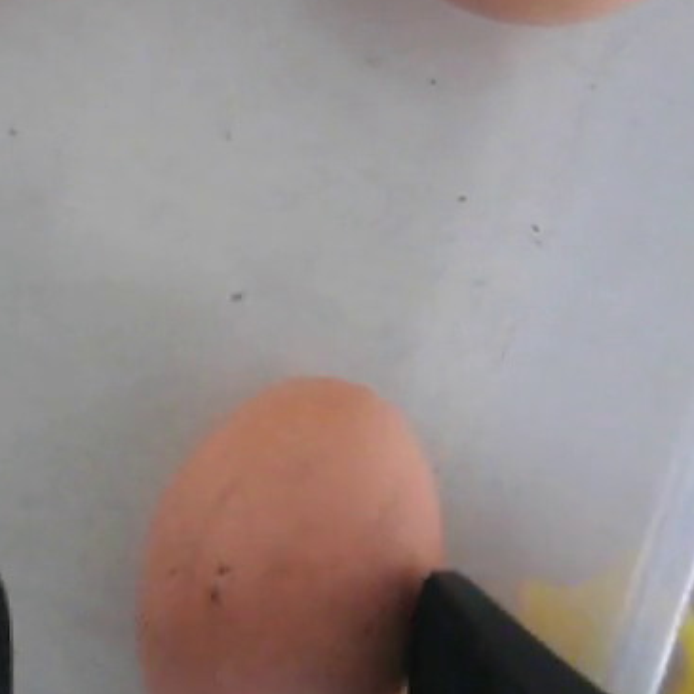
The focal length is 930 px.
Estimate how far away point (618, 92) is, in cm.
16.3
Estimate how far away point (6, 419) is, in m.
0.157
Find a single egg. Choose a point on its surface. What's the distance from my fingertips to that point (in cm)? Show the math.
Where the fingertips would meet: pixel (219, 639), depth ≈ 12.0 cm
Single egg: pixel (286, 580), depth ≈ 11.7 cm
Ahead = object depth − fingertip depth = 11.7 − 12.0 = -0.3 cm
Right of the fingertips ≈ 0.8 cm
Down from the fingertips ≈ -0.8 cm
Straight-line distance = √(ahead² + right² + down²) = √((-0.3)² + 0.8² + (-0.8)²) = 1.2 cm
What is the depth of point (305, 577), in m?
0.118
